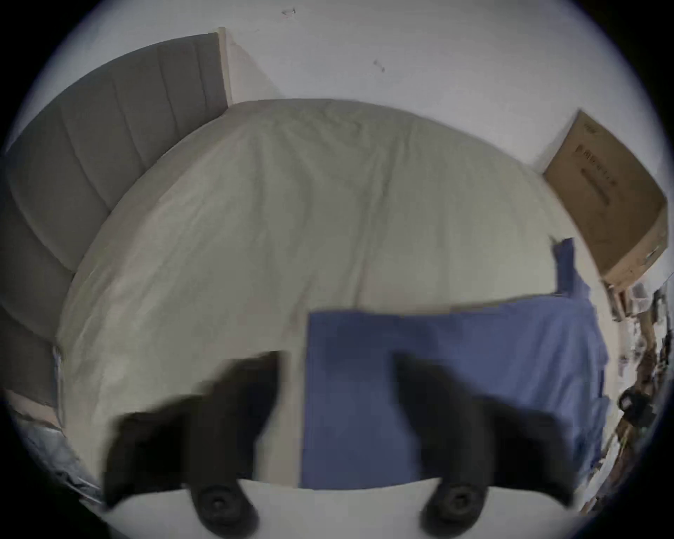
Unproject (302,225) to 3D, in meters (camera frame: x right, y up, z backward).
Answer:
(-0.039, 0.052, -0.221)

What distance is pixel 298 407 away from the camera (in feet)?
0.430

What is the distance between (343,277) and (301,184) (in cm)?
15.4

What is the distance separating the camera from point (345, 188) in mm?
260

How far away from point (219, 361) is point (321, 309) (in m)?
0.103

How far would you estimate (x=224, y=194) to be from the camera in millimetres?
244

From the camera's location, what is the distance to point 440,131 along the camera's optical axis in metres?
0.475

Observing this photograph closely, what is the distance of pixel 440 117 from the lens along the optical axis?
21.46 inches

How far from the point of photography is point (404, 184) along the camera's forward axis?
28.1 cm

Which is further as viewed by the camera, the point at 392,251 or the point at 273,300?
the point at 392,251

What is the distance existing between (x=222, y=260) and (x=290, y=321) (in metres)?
0.103

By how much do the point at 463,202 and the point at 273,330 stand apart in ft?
1.088

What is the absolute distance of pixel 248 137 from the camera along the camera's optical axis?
0.345 meters

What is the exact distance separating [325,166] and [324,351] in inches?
10.52

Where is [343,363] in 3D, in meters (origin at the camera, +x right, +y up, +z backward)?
(0.005, -0.075, -0.150)

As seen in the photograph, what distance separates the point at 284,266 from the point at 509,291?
0.278m

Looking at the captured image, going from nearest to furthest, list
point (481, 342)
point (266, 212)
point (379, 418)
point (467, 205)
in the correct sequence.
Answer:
point (379, 418)
point (481, 342)
point (266, 212)
point (467, 205)

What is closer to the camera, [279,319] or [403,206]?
[279,319]

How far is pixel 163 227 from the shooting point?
0.690 ft

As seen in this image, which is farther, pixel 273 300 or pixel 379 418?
pixel 273 300

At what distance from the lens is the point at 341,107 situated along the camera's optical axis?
49.2cm

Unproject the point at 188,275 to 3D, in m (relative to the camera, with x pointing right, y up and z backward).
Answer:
(-0.163, -0.005, -0.179)

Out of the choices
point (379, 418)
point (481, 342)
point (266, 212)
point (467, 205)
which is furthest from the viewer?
point (467, 205)
